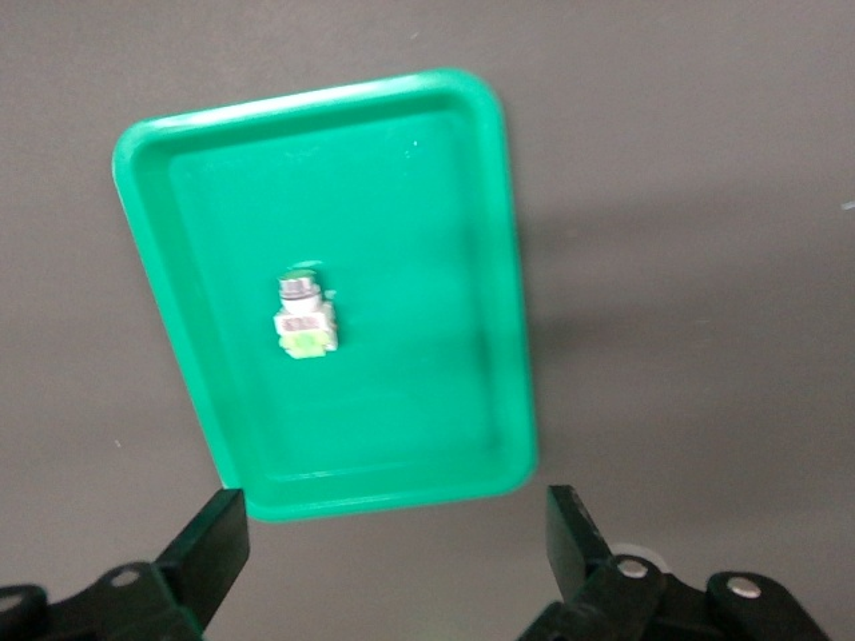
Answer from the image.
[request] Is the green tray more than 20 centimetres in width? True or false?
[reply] true
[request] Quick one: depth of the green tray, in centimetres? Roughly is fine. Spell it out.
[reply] thirty-seven centimetres
